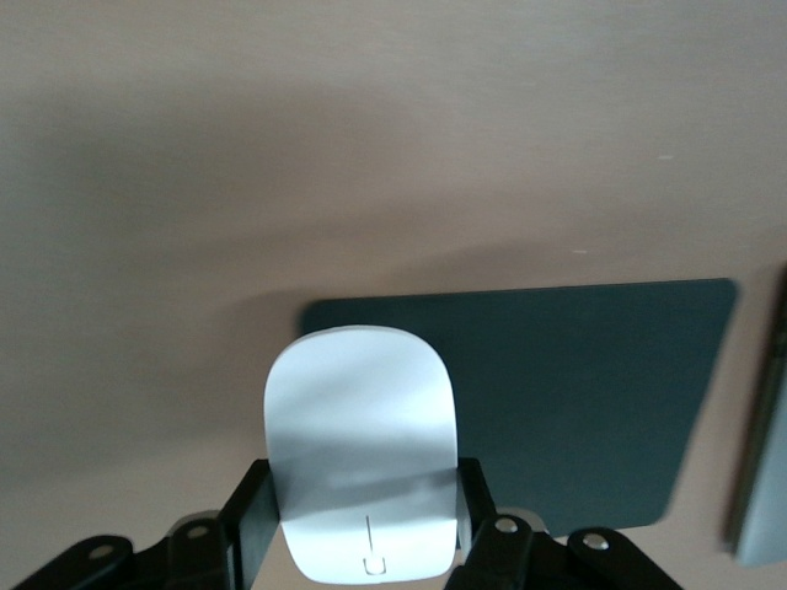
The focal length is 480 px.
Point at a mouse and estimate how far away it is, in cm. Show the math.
Location: (358, 448)
Opposite edges: (270, 463), (456, 447)
Apparent size = sqrt((456 - 270)**2 + (463 - 447)**2) = 187 px
True size ~ 5.9 cm
Distance from the camera = focal length * true size / apparent size = 480 * 5.9 / 187 = 15.1 cm
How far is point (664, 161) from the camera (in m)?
0.195
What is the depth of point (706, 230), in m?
0.210
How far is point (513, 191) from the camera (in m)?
0.191
